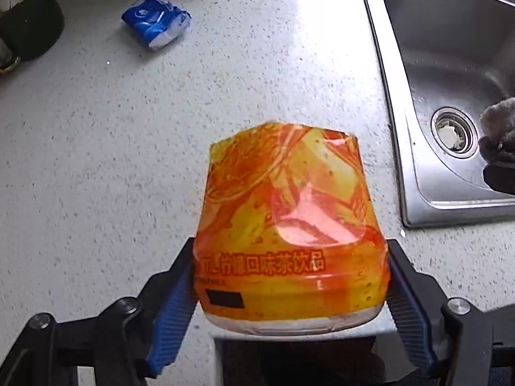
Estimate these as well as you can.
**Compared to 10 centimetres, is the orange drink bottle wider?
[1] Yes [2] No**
[2] No

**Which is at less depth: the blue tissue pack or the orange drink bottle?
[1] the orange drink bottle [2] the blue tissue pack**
[1] the orange drink bottle

